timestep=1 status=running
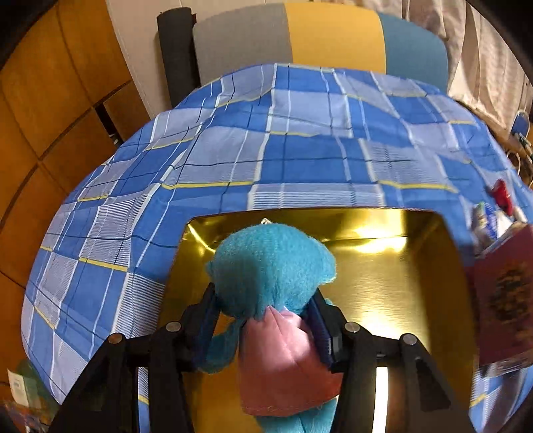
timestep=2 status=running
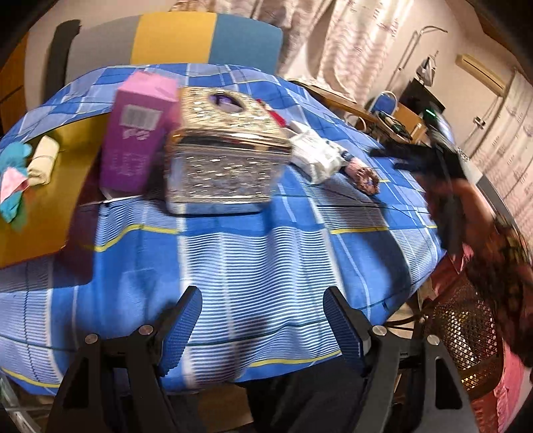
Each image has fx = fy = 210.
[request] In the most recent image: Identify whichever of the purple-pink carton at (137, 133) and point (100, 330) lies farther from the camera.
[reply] the purple-pink carton at (137, 133)
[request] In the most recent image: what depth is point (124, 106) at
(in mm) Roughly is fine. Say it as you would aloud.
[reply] one hundred twenty-two millimetres
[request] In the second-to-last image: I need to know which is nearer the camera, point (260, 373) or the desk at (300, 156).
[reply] point (260, 373)
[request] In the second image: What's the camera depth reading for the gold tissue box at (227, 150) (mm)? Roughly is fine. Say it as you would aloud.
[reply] one hundred sixty-five millimetres
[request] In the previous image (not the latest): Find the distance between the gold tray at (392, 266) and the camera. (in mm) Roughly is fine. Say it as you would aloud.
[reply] one hundred eighty-nine millimetres
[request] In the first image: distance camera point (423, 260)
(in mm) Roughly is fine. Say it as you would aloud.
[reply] one hundred eighty-three millimetres
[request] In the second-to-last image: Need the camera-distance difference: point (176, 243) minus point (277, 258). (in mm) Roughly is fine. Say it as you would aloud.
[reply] one hundred forty-six millimetres
